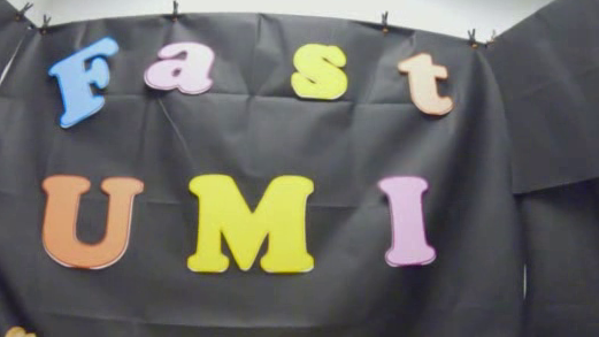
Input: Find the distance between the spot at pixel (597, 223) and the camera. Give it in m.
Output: 0.798 metres
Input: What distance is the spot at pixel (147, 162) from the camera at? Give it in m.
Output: 1.063 metres
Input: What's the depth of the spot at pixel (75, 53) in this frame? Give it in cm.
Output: 119.3 centimetres
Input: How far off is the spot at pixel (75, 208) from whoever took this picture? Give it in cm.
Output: 96.8 centimetres
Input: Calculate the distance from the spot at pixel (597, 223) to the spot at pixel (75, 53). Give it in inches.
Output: 74.9 inches
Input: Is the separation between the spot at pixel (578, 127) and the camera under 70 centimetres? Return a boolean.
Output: False
